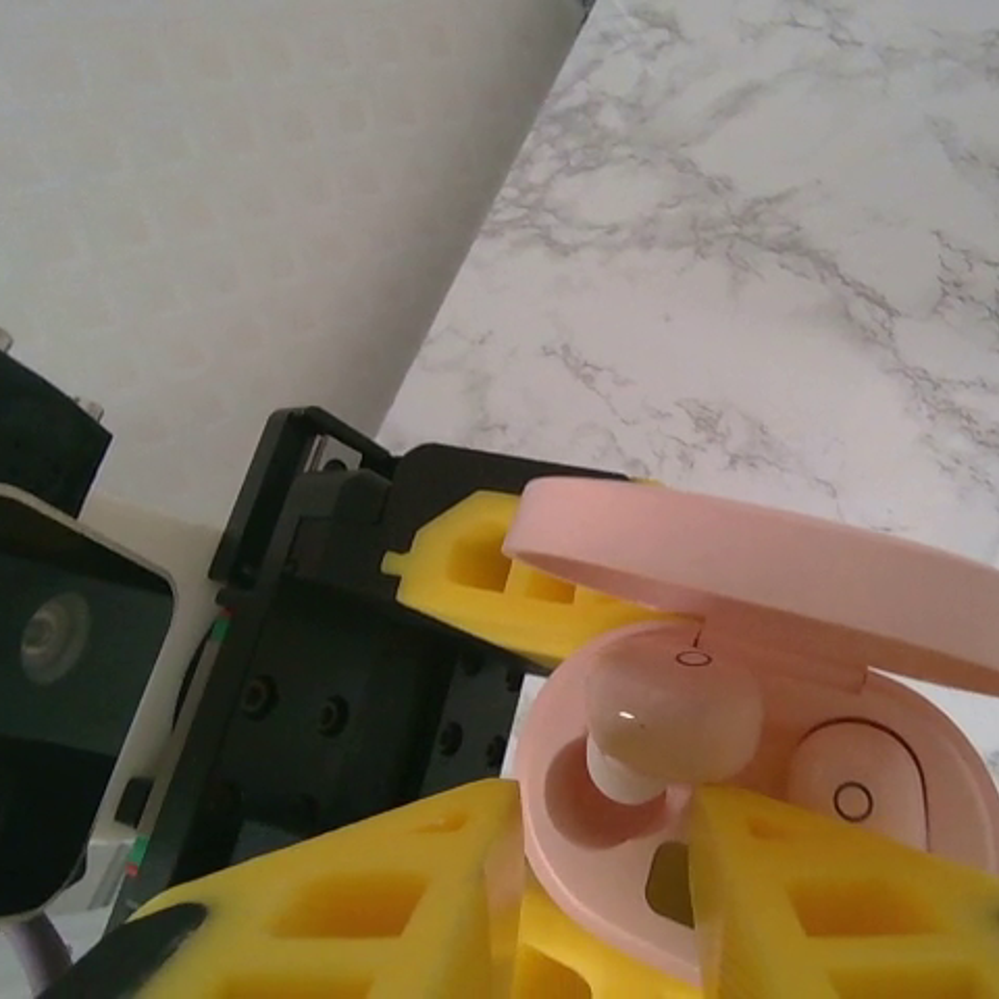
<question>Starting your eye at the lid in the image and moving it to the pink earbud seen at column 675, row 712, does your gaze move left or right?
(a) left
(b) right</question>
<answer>(a) left</answer>
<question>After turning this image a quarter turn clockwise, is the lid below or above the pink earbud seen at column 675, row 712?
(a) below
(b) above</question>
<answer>(a) below</answer>
